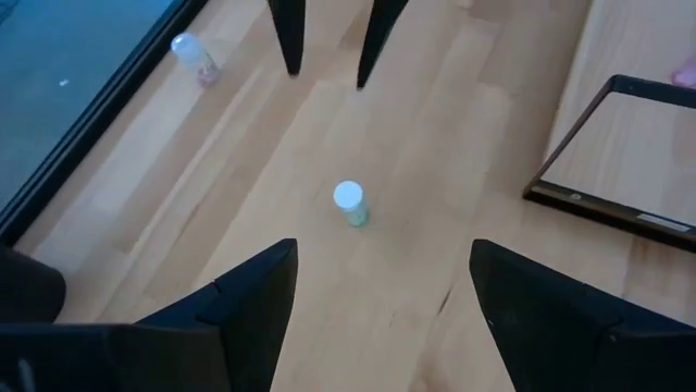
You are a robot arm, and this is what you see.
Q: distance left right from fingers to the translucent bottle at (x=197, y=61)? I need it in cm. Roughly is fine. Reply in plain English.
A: The left-right offset of the translucent bottle at (x=197, y=61) with respect to the end effector is 21 cm left.
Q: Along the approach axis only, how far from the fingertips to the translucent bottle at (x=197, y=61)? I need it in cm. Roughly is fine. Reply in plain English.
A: The approach-axis offset between the TCP and the translucent bottle at (x=197, y=61) is 38 cm.
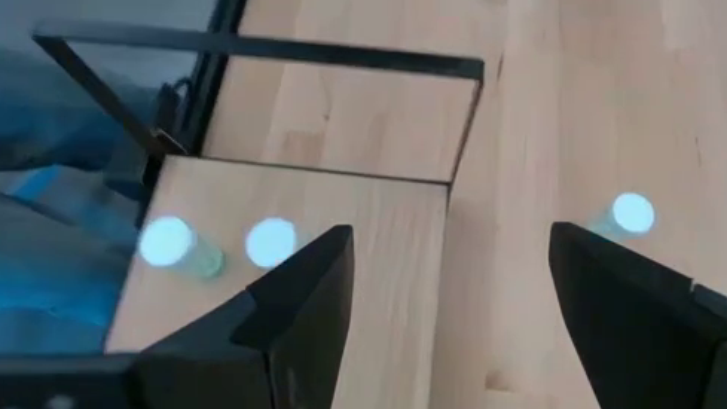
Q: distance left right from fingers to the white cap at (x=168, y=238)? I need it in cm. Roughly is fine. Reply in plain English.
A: The left-right offset of the white cap at (x=168, y=238) with respect to the end effector is 14 cm left.
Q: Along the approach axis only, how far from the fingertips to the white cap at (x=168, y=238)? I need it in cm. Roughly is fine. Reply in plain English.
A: The approach-axis offset between the TCP and the white cap at (x=168, y=238) is 13 cm.
